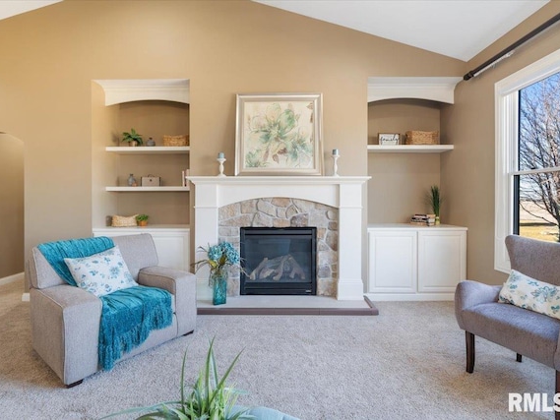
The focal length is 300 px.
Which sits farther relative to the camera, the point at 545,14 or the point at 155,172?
the point at 155,172

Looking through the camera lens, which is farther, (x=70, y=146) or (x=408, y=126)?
(x=408, y=126)

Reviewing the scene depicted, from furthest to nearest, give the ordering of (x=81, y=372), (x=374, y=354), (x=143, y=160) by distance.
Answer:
(x=143, y=160) → (x=374, y=354) → (x=81, y=372)

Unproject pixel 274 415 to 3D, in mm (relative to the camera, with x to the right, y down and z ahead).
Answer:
(-23, 770, 1137)

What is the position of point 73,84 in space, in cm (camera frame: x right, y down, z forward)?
(-248, -151, 360)

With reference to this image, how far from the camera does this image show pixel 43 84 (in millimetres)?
3590

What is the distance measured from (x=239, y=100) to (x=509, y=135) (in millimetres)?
2890

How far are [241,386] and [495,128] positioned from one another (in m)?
3.45

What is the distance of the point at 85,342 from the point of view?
1.98 m

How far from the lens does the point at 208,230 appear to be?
3543 millimetres

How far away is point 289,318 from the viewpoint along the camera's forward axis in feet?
10.2

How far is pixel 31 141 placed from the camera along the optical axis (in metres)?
3.58

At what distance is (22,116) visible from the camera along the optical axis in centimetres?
358

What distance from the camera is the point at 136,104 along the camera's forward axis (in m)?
4.25

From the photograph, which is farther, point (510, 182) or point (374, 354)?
point (510, 182)

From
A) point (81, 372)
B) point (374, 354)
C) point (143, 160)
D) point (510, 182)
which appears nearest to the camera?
point (81, 372)

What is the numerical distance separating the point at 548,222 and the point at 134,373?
361cm

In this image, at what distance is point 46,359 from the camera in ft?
6.85

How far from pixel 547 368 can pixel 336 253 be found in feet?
6.49

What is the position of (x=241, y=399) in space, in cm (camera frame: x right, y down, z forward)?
(-23, 115, 184)

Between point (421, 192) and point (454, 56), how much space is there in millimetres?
1700

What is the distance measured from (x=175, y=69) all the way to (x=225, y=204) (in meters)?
1.73

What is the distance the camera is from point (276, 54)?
3633 mm
